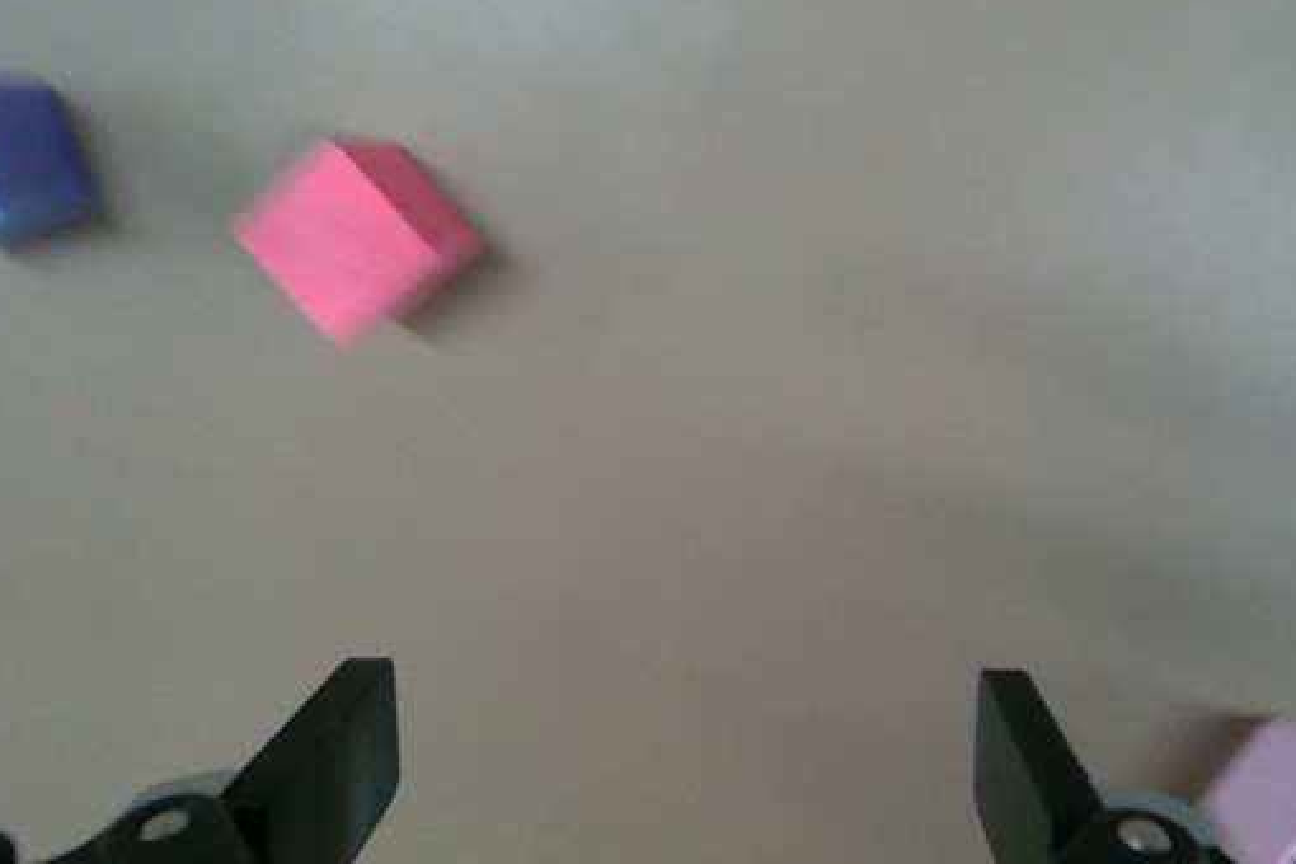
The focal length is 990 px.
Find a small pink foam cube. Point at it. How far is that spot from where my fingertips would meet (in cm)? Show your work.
Where the fingertips would meet: at (688, 718), depth ~ 16.4 cm
Small pink foam cube: at (354, 232), depth ~ 39.8 cm
Forward = object depth - fingertip depth = 39.8 - 16.4 = 23.4 cm
Right of the fingertips ~ -15.0 cm
Down from the fingertips ~ -10.8 cm
Distance = sqrt(forward**2 + right**2 + down**2) = sqrt(23.4**2 + (-15.0)**2 + (-10.8)**2) = 29.8 cm
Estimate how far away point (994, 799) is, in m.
0.139
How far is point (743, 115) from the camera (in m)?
0.437
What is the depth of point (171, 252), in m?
0.464
